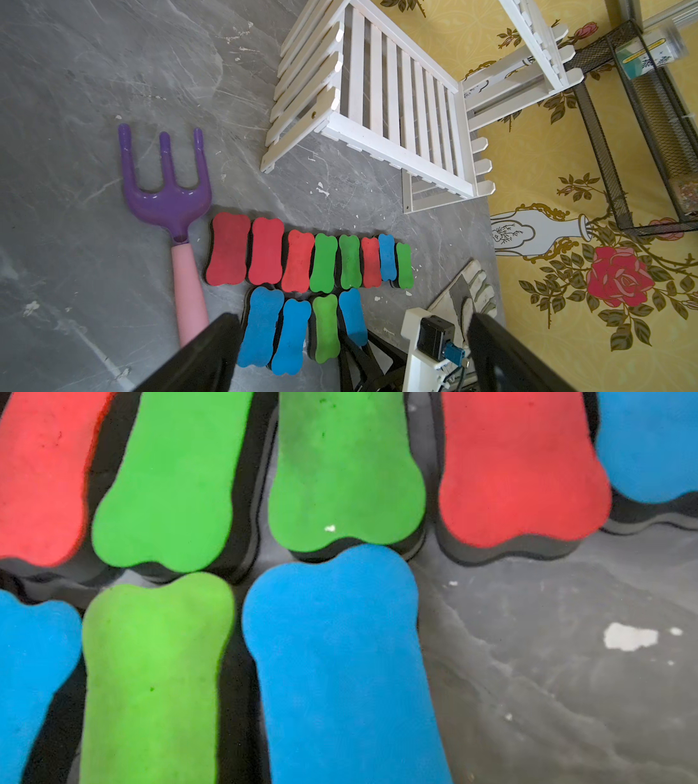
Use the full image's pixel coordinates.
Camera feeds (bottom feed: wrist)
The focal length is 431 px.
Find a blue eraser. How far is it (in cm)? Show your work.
Location: (351, 703)
Edges: (267, 758), (440, 739)
Size in pixels = sqrt((440 - 267)^2 + (758 - 739)^2) = 174 px
Actual size: about 3.4 cm
Depth = focal length * actual size / size in pixels = 431 * 3.4 / 174 = 8.4 cm
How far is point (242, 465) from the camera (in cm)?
11.2
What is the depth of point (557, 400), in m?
0.103
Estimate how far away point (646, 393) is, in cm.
10.3
